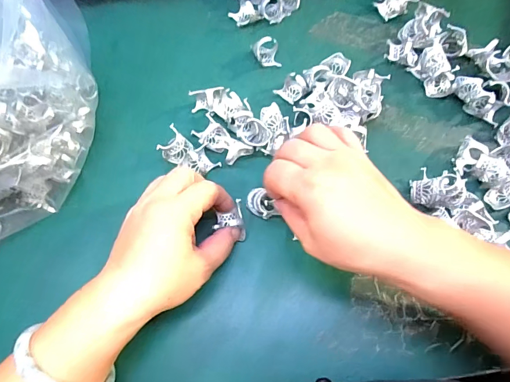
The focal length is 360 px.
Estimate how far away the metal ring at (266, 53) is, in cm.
37.5
